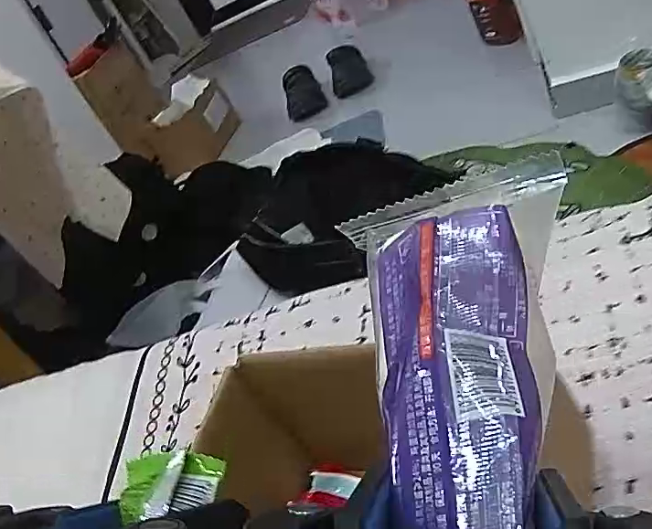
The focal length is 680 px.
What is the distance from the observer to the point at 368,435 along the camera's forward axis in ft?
1.113

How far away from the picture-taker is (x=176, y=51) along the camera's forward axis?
3.102 meters

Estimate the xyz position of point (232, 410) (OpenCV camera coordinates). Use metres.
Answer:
(-0.047, 0.070, 0.328)

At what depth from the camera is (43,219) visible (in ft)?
3.968

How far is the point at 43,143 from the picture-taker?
95.4 cm

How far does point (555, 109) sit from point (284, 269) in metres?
0.677

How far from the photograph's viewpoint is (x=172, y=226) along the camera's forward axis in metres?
1.485

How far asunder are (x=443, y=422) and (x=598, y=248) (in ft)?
0.983

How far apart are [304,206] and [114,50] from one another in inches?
44.12

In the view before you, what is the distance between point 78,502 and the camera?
0.485 meters

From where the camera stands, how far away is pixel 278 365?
32.7cm

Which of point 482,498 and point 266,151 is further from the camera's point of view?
point 266,151

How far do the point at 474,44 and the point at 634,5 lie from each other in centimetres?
60.6

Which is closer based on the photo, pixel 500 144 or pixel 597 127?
pixel 597 127

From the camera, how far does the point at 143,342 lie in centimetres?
132.3

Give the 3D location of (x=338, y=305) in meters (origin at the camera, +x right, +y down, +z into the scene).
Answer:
(0.009, 0.029, 0.479)

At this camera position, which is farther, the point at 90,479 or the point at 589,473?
the point at 90,479
